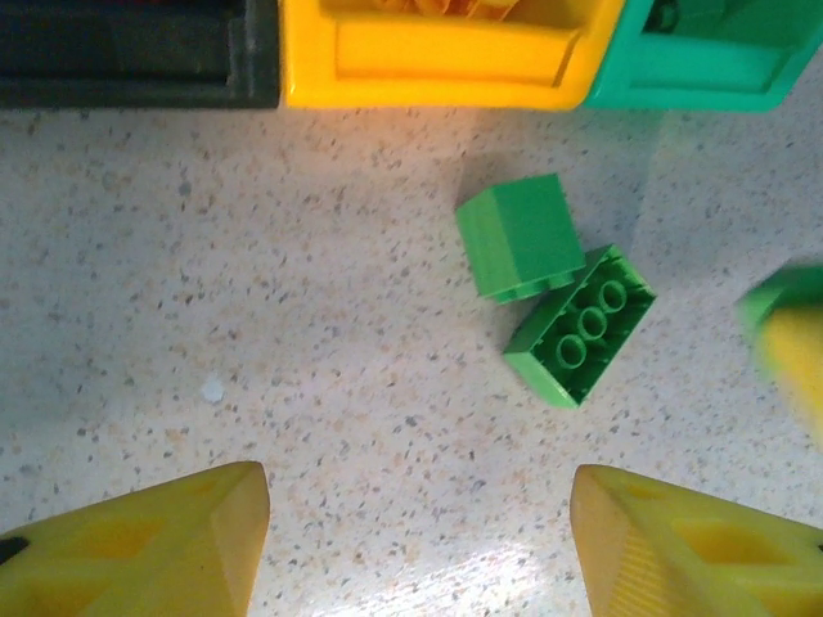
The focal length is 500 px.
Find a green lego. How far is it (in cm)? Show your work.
Position in the image: (563, 346)
Edge pixels: (532, 387), (630, 264)
Size in pixels = sqrt((630 - 532)^2 + (387 - 264)^2) = 157 px
Physical size ≈ 6.7 cm
Distance = focal length * physical size / size in pixels = 500 * 6.7 / 157 = 21.3 cm
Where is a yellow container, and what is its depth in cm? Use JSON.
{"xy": [352, 54], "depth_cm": 15.9}
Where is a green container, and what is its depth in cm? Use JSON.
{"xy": [682, 54], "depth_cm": 20.6}
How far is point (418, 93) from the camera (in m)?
0.17
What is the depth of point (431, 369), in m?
0.20
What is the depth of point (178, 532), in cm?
6.5
